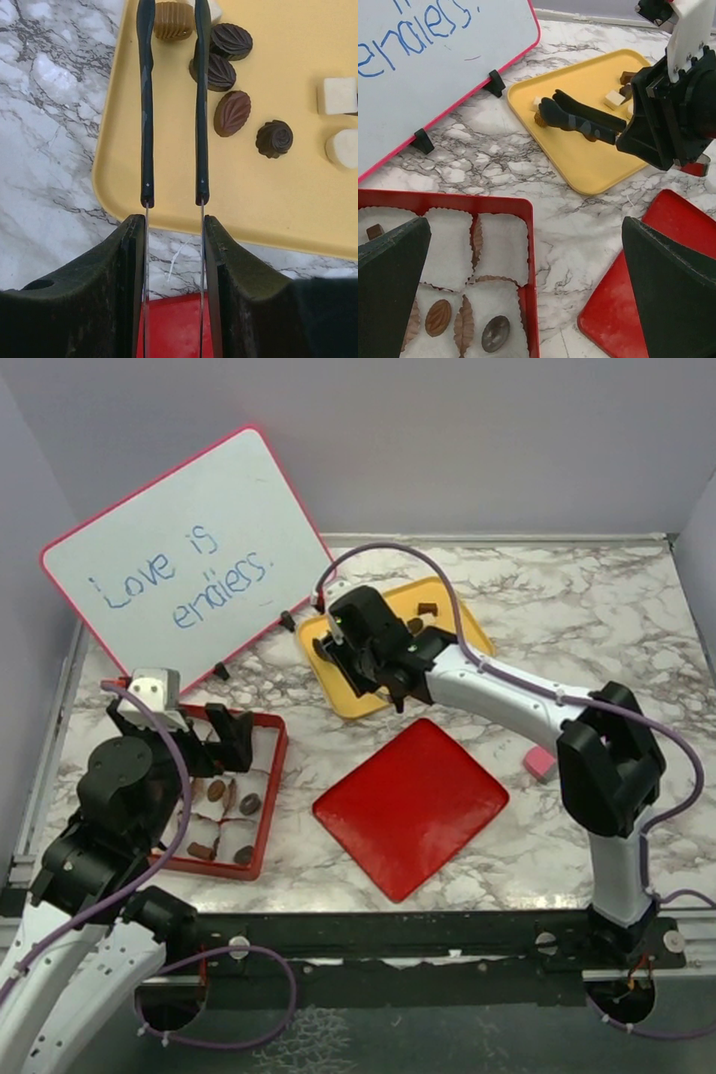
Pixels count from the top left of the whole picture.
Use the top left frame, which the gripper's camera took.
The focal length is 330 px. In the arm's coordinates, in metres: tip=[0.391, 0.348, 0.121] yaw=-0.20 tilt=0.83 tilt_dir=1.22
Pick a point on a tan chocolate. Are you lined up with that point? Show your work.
Tan chocolate: at (174, 21)
Going straight down, the gripper lands at: (157, 199)
Offset right in the picture ≈ 0.011 m
Offset up in the picture ≈ 0.122 m
Picture right, in the arm's axes = (cos(yaw), sin(yaw)) = (cos(-0.20), sin(-0.20)) = (0.980, -0.199)
Picture up, in the arm's axes = (-sin(yaw), cos(yaw)) = (0.199, 0.980)
Move = offset right · picture right + offset up · picture up = 0.011 · (0.980, -0.199) + 0.122 · (0.199, 0.980) = (0.035, 0.117) m
Goal = tip + move = (0.391, 0.348) + (0.035, 0.117) = (0.426, 0.465) m
Length of the move = √(0.035² + 0.117²) = 0.122 m
Lined up (within 0.02 m)? 0.122 ≥ 0.02, so no
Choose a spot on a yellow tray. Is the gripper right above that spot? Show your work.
Yellow tray: at (315, 201)
Going straight down, the gripper lands at: (157, 199)
Offset right in the picture ≈ 0.132 m
Offset up in the picture ≈ -0.005 m
Picture right, in the arm's axes = (cos(yaw), sin(yaw)) = (cos(-0.20), sin(-0.20)) = (0.980, -0.199)
Picture up, in the arm's axes = (-sin(yaw), cos(yaw)) = (0.199, 0.980)
Move = offset right · picture right + offset up · picture up = 0.132 · (0.980, -0.199) + (-0.005) · (0.199, 0.980) = (0.128, -0.031) m
Goal = tip + move = (0.391, 0.348) + (0.128, -0.031) = (0.519, 0.317) m
Length of the move = √(0.128² + (-0.031)²) = 0.132 m
Lined up (within 0.02 m)? 0.132 ≥ 0.02, so no
